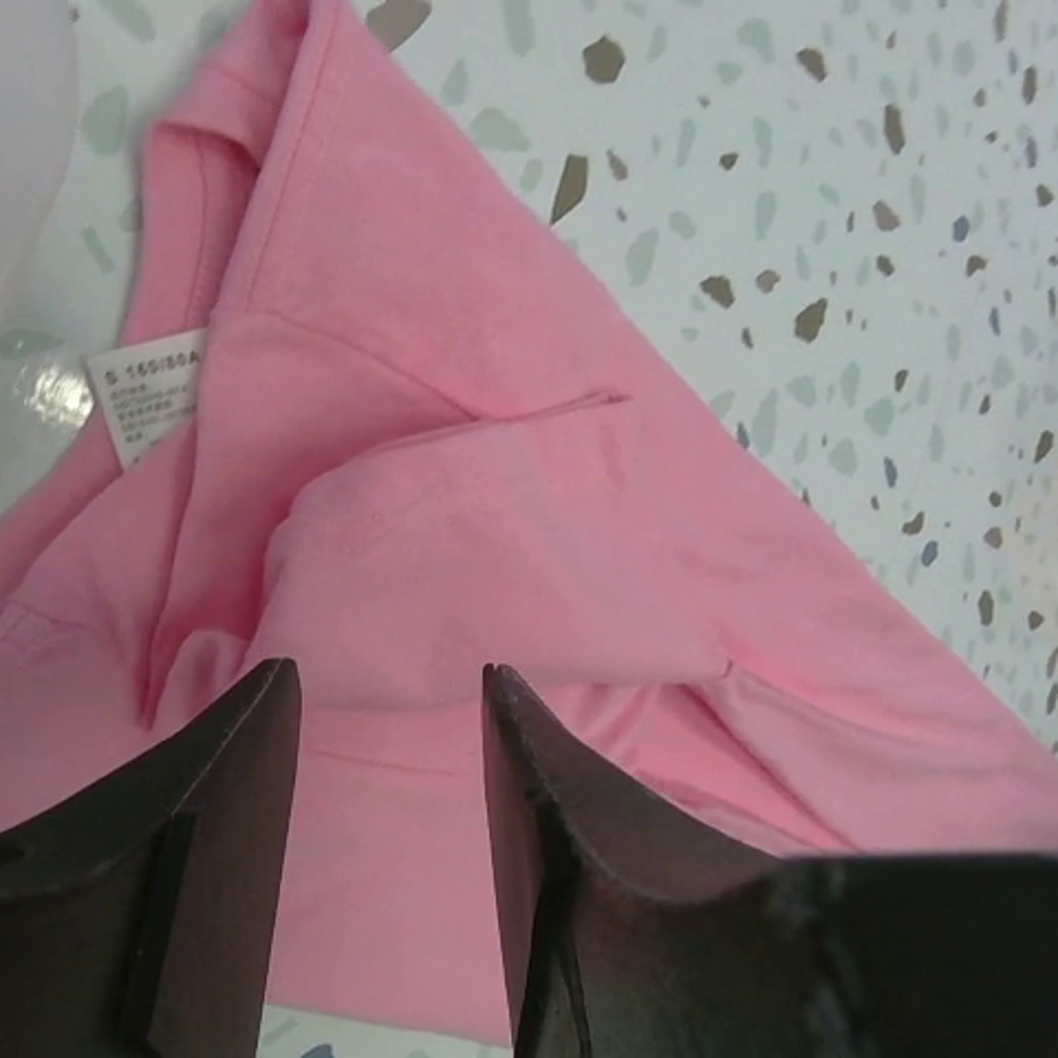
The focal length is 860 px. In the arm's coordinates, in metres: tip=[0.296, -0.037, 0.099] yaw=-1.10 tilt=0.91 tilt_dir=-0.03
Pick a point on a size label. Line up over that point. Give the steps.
Size label: at (144, 384)
Going straight down, the gripper lands at: (256, 622)
Error right in the image ~ -0.018 m
Error up in the image ~ 0.056 m
Image right, in the arm's axes = (cos(yaw), sin(yaw)) = (cos(-1.10), sin(-1.10)) = (0.454, -0.891)
Image up, in the arm's axes = (-sin(yaw), cos(yaw)) = (0.891, 0.454)
Move = error right * image right + error up * image up = -0.018 * (0.454, -0.891) + 0.056 * (0.891, 0.454) = (0.042, 0.041) m
Goal = tip + move = (0.296, -0.037) + (0.042, 0.041) = (0.338, 0.004) m
Distance to move = sqrt(0.042**2 + 0.041**2) = 0.059 m
Lined up already (within 0.02 m)? 0.059 >= 0.02, so no
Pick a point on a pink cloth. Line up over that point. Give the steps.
Pink cloth: at (437, 472)
Going straight down, the gripper lands at: (256, 622)
Error right in the image ~ 0.046 m
Error up in the image ~ 0.036 m
Image right, in the arm's axes = (cos(yaw), sin(yaw)) = (cos(-1.10), sin(-1.10)) = (0.454, -0.891)
Image up, in the arm's axes = (-sin(yaw), cos(yaw)) = (0.891, 0.454)
Move = error right * image right + error up * image up = 0.046 * (0.454, -0.891) + 0.036 * (0.891, 0.454) = (0.053, -0.025) m
Goal = tip + move = (0.296, -0.037) + (0.053, -0.025) = (0.349, -0.062) m
Distance to move = sqrt(0.053**2 + (-0.025)**2) = 0.059 m
Lined up already (within 0.02 m)? 0.059 >= 0.02, so no
